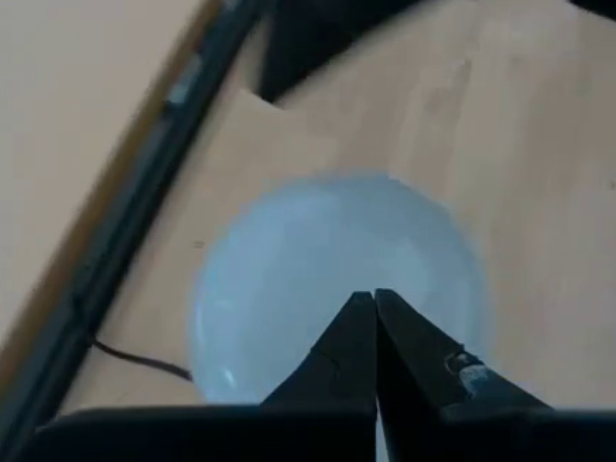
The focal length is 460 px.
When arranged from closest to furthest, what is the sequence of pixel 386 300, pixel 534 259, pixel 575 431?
1. pixel 575 431
2. pixel 386 300
3. pixel 534 259

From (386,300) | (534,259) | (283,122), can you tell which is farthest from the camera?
(283,122)

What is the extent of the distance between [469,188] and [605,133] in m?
0.115

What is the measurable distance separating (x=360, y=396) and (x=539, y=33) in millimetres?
439

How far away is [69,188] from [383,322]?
41.8cm

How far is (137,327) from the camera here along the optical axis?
1.172 feet

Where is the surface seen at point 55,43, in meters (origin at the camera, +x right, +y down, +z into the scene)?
(-0.281, -0.210, 0.523)

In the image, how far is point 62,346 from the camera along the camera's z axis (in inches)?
13.76

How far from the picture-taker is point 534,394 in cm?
27.8

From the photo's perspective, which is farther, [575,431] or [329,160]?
[329,160]

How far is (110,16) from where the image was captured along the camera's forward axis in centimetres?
52.3

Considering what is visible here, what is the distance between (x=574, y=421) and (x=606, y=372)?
301 mm

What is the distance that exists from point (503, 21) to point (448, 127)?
0.129 m

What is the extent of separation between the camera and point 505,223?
32.9 centimetres

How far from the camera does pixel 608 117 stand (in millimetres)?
348

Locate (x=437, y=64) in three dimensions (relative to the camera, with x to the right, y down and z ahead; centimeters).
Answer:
(11.6, -15.0, 40.5)

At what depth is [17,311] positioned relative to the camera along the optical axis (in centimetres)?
38.5

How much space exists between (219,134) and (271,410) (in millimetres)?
407

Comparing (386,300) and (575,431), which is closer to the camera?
(575,431)

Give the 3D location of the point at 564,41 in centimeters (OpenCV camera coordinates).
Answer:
(22.5, -16.6, 38.8)

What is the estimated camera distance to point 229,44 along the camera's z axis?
18.22 inches

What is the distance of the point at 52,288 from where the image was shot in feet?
1.273

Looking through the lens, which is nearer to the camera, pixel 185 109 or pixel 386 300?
pixel 386 300
